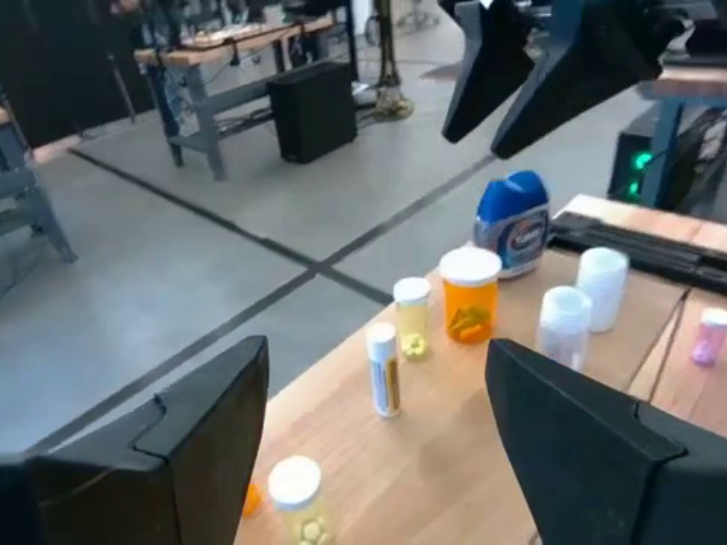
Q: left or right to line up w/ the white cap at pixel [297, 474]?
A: left
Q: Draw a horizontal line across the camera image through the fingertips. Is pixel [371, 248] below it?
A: no
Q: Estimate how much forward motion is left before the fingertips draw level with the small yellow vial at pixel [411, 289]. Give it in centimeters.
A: 24.5 centimeters
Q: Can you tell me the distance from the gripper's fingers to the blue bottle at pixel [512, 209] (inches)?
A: 13.8 inches
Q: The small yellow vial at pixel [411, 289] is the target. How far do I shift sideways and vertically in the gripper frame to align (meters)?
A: right by 0.040 meters, down by 0.079 meters
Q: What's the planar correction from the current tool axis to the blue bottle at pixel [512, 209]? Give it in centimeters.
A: right by 13.5 centimeters, down by 3.5 centimeters
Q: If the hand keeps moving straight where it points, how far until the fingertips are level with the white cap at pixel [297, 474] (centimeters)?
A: 10.3 centimeters
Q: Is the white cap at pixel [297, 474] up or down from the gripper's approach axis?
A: down
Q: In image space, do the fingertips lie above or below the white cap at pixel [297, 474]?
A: above
